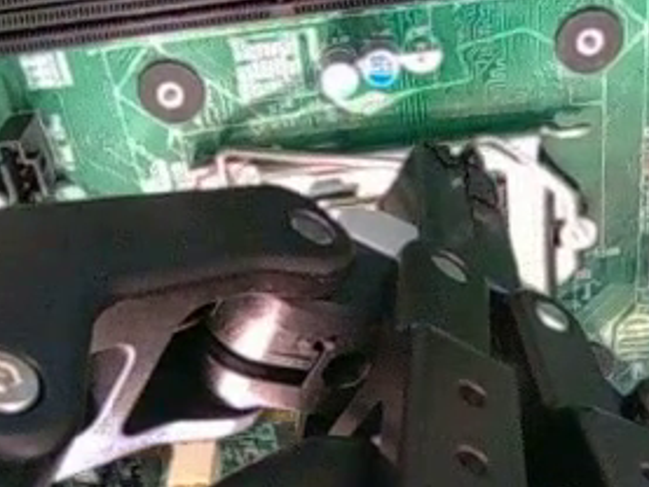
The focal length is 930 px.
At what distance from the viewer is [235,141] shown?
0.174 m

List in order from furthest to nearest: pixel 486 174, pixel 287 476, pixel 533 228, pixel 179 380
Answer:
pixel 533 228, pixel 486 174, pixel 179 380, pixel 287 476

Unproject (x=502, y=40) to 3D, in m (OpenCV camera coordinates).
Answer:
(0.031, -0.036, 0.162)

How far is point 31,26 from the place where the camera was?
15.6 cm

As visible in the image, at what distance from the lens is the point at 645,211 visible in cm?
18.0

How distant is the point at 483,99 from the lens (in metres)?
0.169

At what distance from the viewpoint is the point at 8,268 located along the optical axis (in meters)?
0.085

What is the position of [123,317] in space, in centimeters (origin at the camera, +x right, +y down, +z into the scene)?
(-2.0, 0.7, 9.1)

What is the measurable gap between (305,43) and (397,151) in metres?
0.025

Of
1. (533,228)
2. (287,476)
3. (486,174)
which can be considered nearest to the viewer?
(287,476)

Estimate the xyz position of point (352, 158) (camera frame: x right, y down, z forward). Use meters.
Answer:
(0.005, -0.016, 0.170)

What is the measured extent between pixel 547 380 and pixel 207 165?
0.086 metres

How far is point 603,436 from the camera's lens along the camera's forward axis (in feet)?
0.316

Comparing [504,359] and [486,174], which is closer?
[504,359]

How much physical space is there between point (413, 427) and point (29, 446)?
3.3cm

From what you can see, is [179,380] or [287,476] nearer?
[287,476]

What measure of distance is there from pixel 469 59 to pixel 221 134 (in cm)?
4.7

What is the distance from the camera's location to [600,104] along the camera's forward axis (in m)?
0.168

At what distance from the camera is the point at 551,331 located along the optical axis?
121mm

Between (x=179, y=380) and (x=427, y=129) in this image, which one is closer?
(x=179, y=380)

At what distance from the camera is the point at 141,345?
0.098 metres

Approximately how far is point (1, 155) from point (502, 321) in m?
0.094
